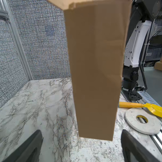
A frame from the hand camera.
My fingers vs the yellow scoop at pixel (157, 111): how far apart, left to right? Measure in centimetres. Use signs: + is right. +32.5
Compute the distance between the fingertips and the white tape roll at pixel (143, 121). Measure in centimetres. 38.9
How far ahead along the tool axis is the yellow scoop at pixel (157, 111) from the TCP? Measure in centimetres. 22.5
